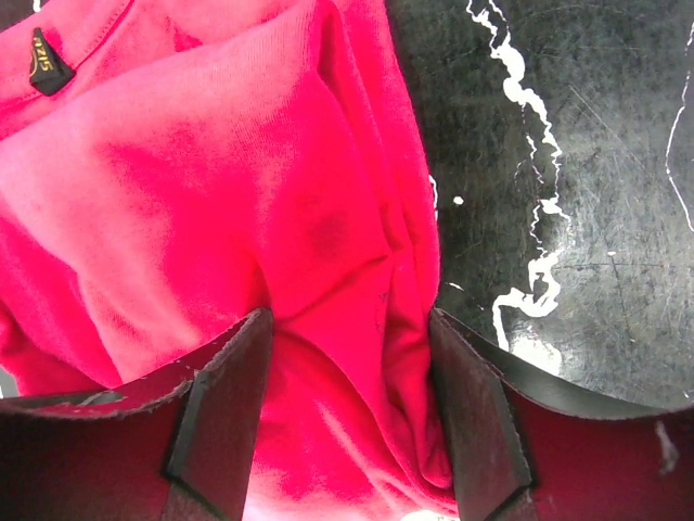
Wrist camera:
### Is pixel column 425, row 350 more than 9 centimeters from where the picture was taken? Return a boolean.
True

### How far does pixel column 641, row 390 lie from the point of view of this shot in cm?
14.2

### Is pixel column 413, row 58 less than 8.1 centimeters from the camera? Return a boolean.
False

### Quick sanity check: pixel column 372, row 386 more than 6 centimeters out from the camera? Return a boolean.
True

### Pixel column 442, row 399 — depth in cm?
12.7

